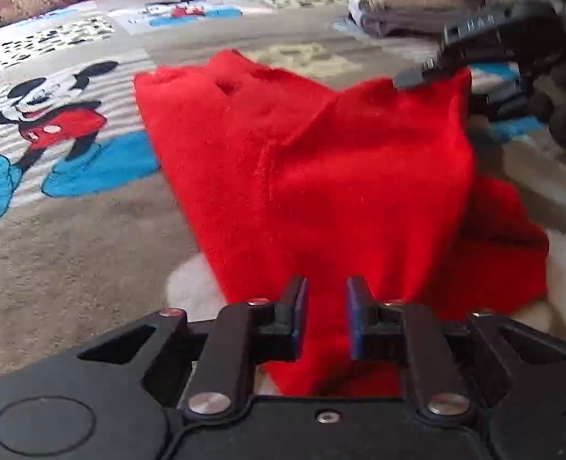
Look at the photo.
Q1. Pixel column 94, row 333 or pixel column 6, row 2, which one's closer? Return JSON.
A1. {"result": "pixel column 94, row 333"}

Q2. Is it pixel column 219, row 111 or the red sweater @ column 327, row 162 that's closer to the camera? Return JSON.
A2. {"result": "red sweater @ column 327, row 162"}

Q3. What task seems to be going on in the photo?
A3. Grippers seem to be handling a piece of fabric, perhaps to fold it or spread it out.

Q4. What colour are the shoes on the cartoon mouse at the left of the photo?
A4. The cartoon mouse's shoes are blue.

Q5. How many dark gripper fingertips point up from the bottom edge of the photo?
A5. Two dark fingertips point up from the bottom edge.

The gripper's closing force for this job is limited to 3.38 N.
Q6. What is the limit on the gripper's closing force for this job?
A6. The closing force is limited to 3.38 N.

